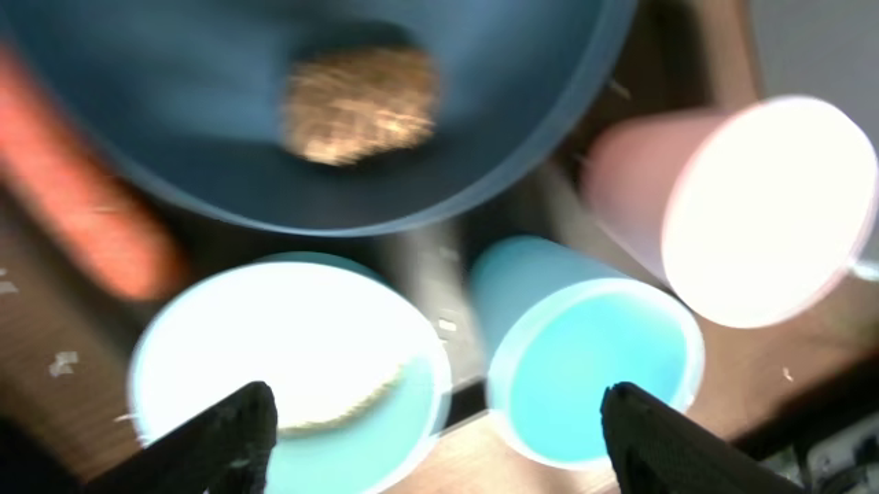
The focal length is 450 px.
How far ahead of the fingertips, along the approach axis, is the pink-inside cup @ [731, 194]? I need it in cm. 6.6 cm.
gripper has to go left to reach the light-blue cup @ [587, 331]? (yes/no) No.
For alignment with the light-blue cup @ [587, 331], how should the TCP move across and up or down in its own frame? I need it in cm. 6.6 cm to the right / 5.0 cm down.
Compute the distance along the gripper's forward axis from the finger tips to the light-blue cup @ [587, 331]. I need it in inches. 3.7 in.
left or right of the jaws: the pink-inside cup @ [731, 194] Right.
